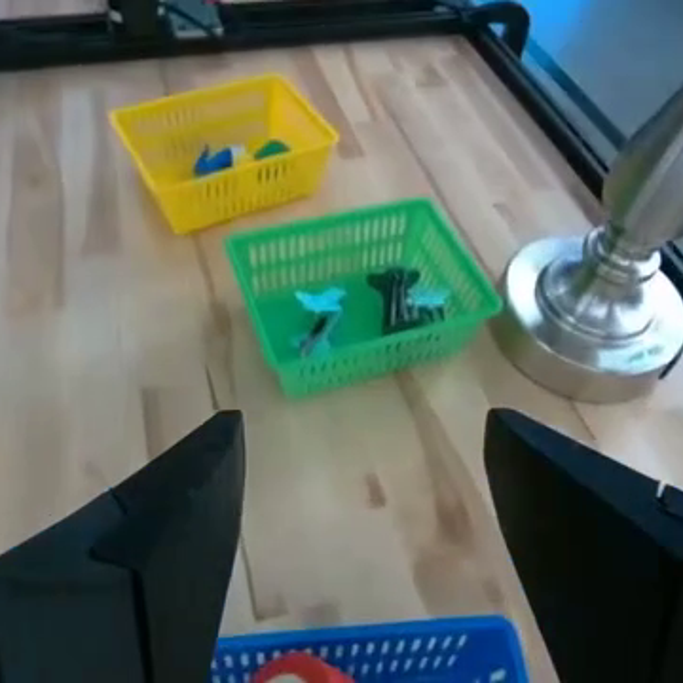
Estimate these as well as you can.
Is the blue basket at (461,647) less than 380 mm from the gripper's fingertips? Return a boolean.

true

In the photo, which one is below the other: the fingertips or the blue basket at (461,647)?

the blue basket at (461,647)

